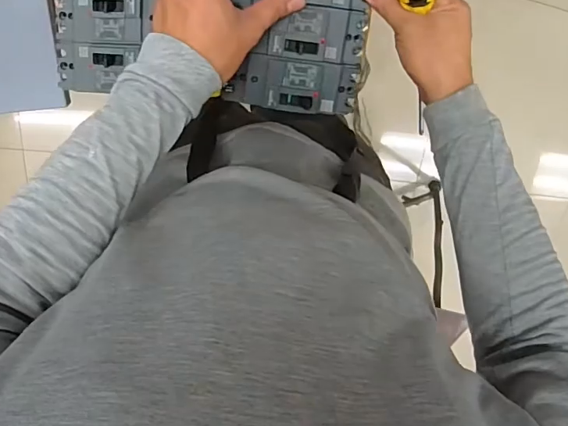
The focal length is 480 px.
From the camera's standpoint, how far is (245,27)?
349 millimetres

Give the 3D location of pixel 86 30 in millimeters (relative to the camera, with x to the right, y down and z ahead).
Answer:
(-179, -164, 389)

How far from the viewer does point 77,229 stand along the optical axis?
0.312 meters

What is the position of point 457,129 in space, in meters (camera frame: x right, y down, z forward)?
(0.138, -0.065, 0.362)

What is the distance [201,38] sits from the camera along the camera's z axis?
32.5 centimetres

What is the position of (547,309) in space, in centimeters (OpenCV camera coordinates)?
(19.7, 7.4, 31.8)

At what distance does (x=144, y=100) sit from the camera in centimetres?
32.3

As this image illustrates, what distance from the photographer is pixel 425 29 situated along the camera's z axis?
366 mm

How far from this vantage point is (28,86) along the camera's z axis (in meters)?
0.532

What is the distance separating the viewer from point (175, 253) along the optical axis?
0.905ft

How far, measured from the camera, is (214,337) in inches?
8.45

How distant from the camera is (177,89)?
329 mm
